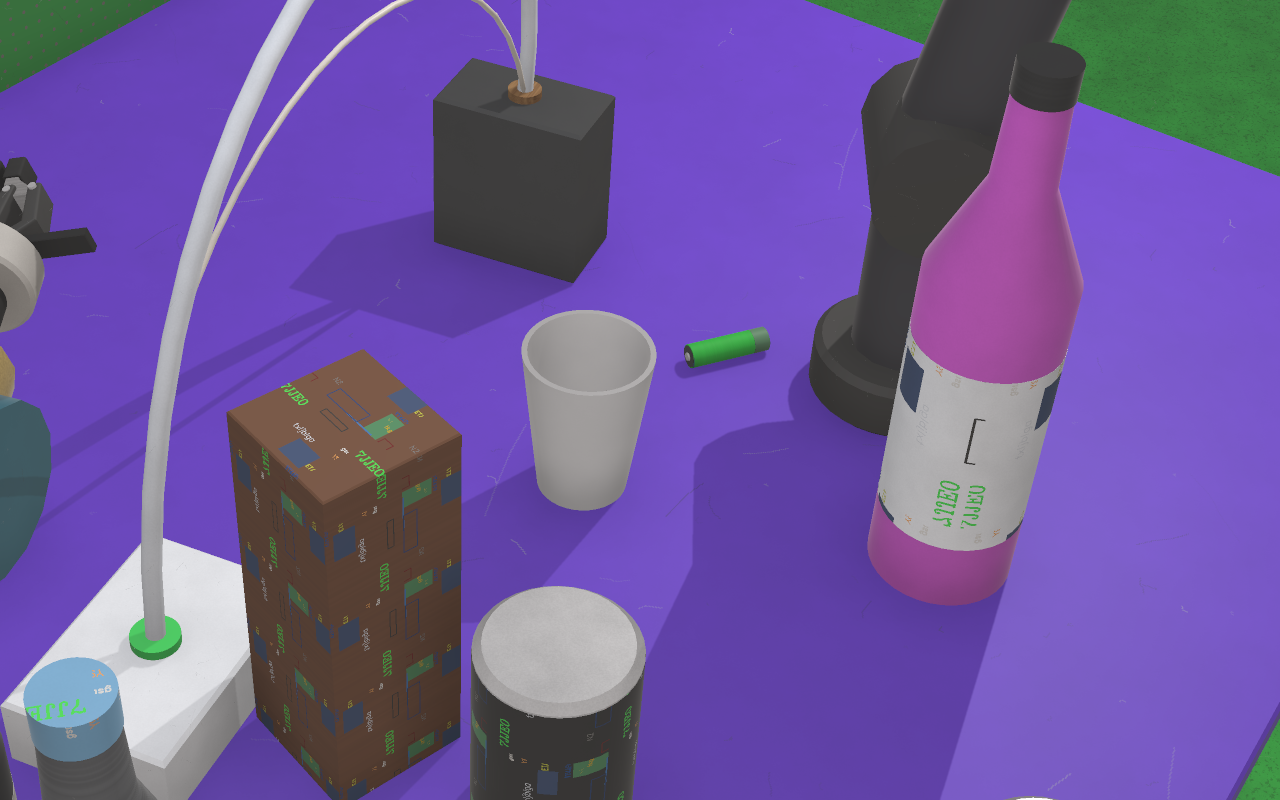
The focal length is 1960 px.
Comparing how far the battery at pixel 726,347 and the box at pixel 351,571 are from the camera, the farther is the battery.
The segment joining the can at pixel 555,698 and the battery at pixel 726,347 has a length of 38.0 centimetres.
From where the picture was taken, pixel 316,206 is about 124.5 centimetres away.
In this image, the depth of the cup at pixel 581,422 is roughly 99.8 centimetres.
